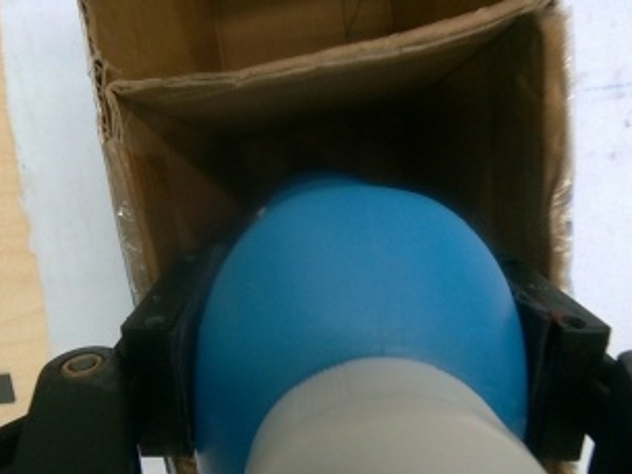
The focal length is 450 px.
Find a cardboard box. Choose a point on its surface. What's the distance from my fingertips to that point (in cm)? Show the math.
Where the fingertips would meet: at (336, 279), depth: about 11.4 cm
Cardboard box: at (233, 79), depth: about 9.7 cm
Ahead = object depth - fingertip depth = 9.7 - 11.4 = -1.7 cm
Right of the fingertips: about -2.4 cm
Down from the fingertips: about -4.4 cm
Straight-line distance = sqrt(ahead^2 + right^2 + down^2) = sqrt((-1.7)^2 + (-2.4)^2 + (-4.4)^2) = 5.3 cm
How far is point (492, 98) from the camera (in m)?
0.12
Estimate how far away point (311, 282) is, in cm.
7.2
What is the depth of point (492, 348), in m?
0.07
